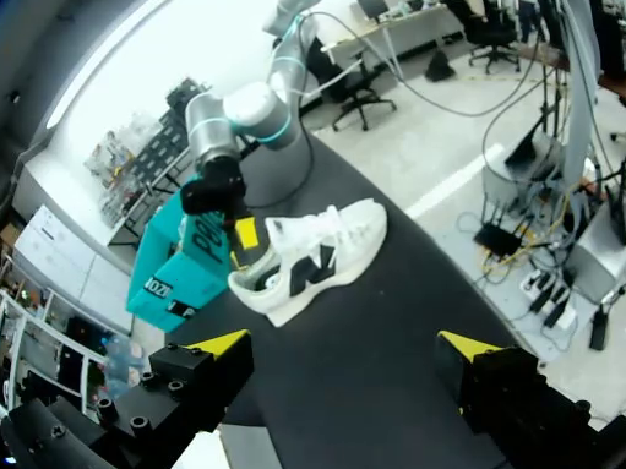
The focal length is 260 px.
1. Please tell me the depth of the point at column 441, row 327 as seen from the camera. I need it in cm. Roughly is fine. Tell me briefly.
The camera is separated from the point at column 441, row 327 by 30 centimetres.
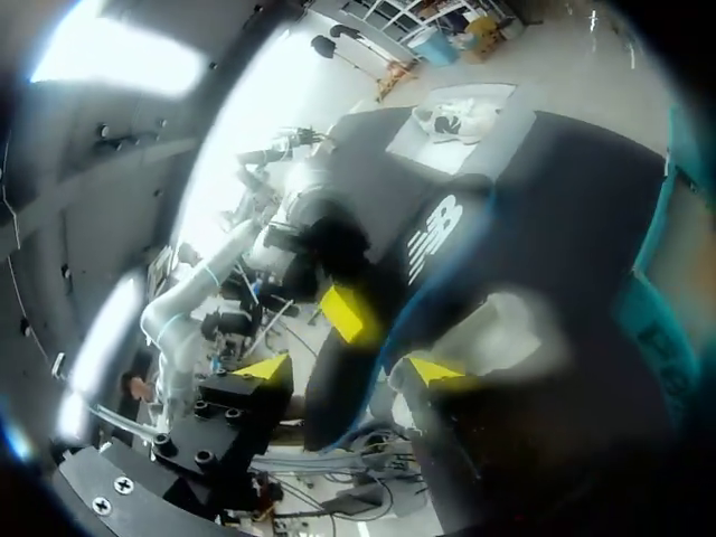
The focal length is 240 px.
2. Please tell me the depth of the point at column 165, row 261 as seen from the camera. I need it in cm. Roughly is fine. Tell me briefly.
The camera is separated from the point at column 165, row 261 by 358 centimetres.
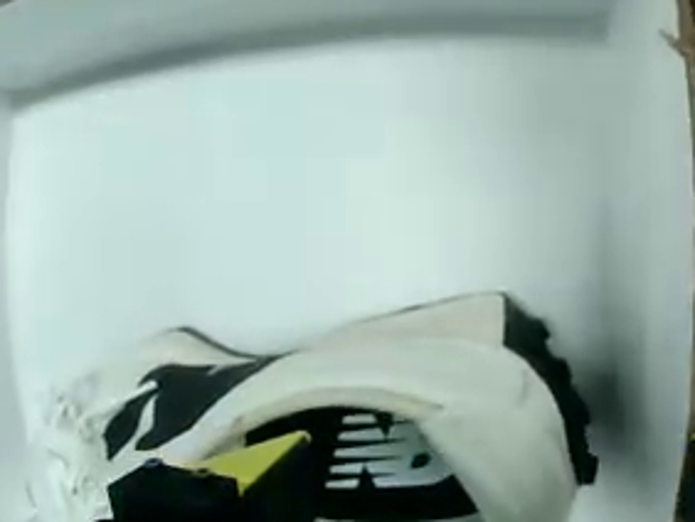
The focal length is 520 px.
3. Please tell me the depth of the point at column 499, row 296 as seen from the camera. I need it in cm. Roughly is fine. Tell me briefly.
The camera is separated from the point at column 499, row 296 by 20 centimetres.
